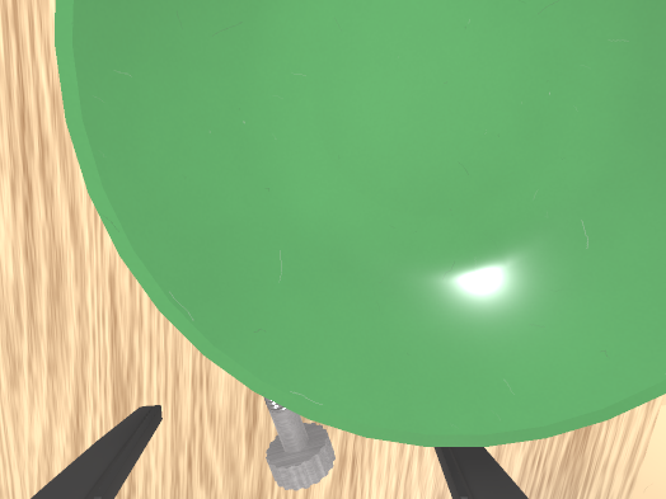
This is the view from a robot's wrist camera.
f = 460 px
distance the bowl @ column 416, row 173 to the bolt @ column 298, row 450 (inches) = 3
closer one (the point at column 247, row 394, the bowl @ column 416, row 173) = bowl @ column 416, row 173
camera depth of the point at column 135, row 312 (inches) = 5
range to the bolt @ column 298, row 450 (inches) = 5
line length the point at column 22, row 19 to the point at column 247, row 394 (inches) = 5
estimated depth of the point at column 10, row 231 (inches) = 5
